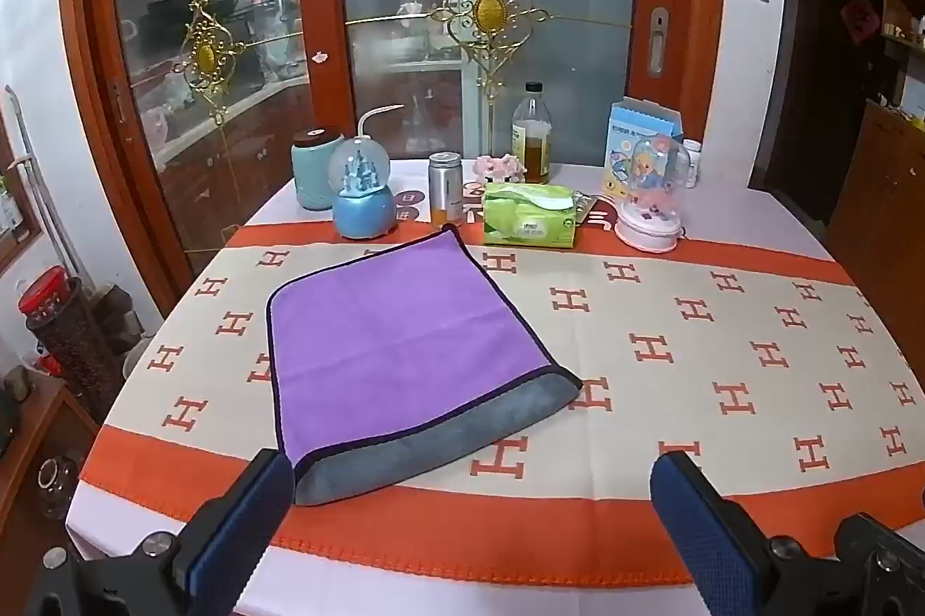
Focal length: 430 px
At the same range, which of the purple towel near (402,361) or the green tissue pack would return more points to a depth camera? The purple towel.
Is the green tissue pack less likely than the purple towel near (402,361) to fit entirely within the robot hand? No.
